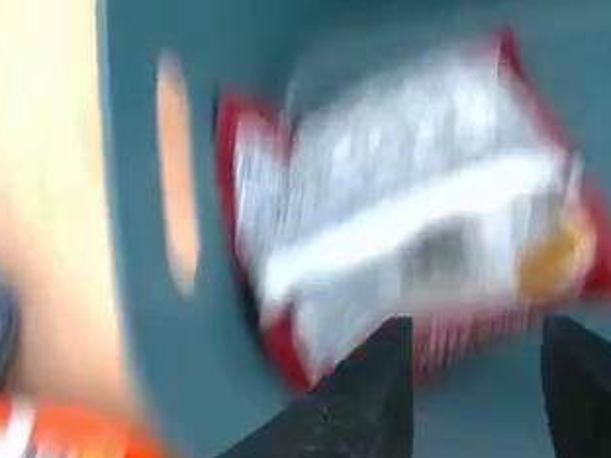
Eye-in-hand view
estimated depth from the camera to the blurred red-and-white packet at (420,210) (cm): 21
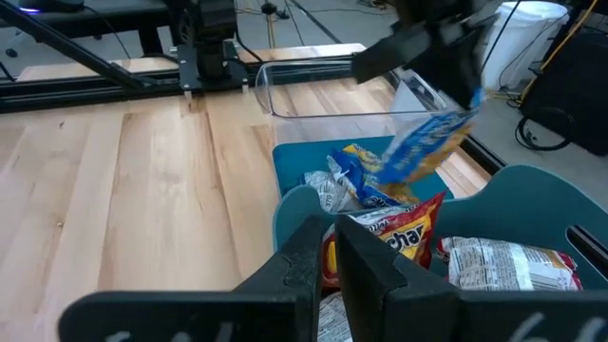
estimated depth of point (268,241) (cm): 35
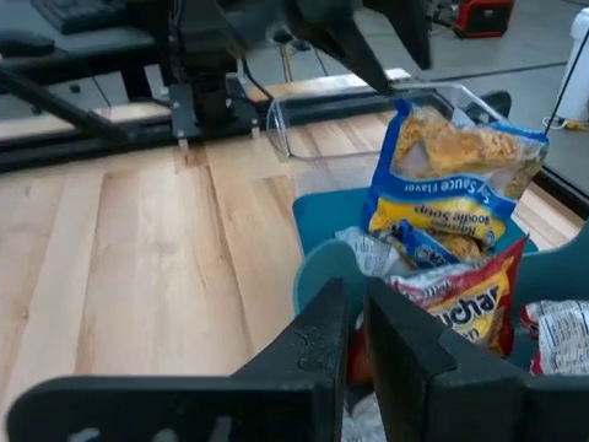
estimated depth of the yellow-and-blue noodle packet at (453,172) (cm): 30
